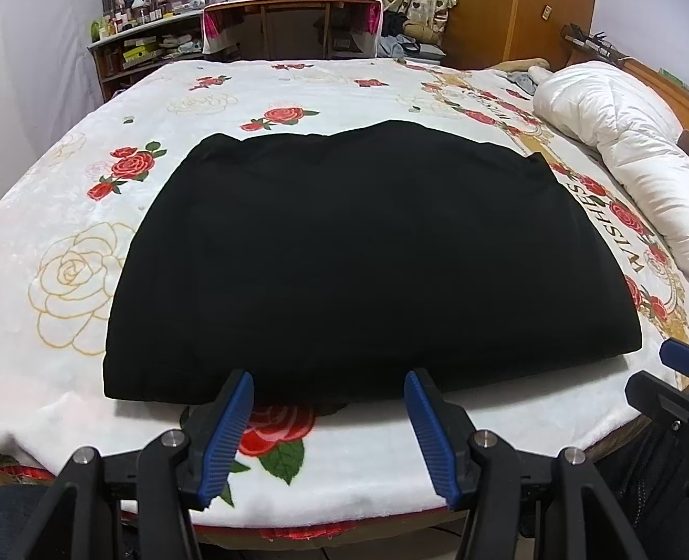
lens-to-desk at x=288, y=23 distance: 153.1 cm.
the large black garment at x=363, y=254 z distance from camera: 23.4 cm.
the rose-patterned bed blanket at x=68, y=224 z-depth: 32.6 cm.
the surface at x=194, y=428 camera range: 7.6 cm.
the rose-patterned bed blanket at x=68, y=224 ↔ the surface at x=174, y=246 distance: 26.4 cm.
